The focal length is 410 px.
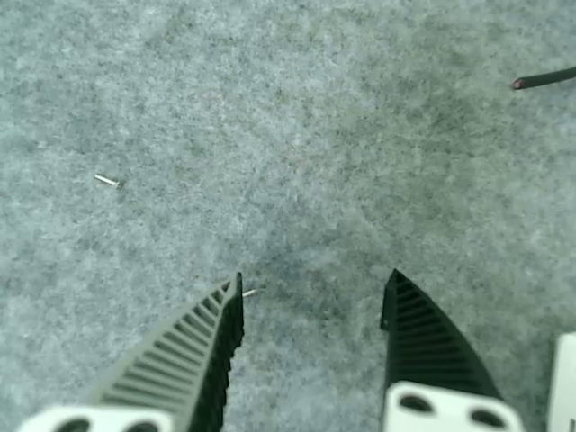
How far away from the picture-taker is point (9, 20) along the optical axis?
0.118m

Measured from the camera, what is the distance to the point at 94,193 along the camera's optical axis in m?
0.123

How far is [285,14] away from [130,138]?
0.060 meters

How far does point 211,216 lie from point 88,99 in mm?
50

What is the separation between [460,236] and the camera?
131mm

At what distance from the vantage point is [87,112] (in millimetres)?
122

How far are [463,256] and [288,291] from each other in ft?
0.189

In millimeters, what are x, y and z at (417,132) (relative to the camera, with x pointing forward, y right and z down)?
(128, 41, -27)

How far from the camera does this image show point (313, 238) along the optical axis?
127 mm

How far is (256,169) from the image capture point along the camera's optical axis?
0.126 m

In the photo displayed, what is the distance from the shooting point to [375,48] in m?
0.125

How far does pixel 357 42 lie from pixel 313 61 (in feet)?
0.048

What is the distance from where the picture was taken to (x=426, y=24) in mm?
125

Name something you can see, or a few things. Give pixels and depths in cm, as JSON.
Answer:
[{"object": "small metal pin", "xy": [107, 180], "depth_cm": 12.3}]

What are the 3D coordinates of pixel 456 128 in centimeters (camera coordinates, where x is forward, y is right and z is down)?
(12.8, 5.4, -2.8)
